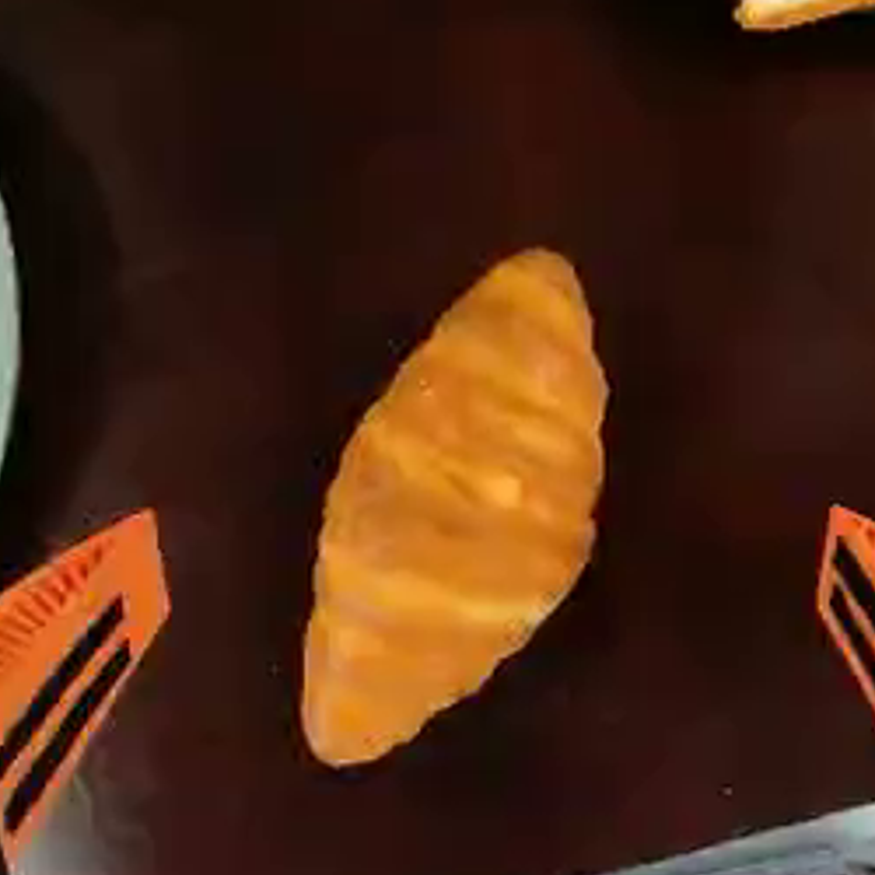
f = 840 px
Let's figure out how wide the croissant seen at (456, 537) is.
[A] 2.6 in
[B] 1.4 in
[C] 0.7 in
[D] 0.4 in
A

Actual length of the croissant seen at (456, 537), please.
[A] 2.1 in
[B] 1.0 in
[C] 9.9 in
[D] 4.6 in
D

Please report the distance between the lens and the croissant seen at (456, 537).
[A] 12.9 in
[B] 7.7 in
B

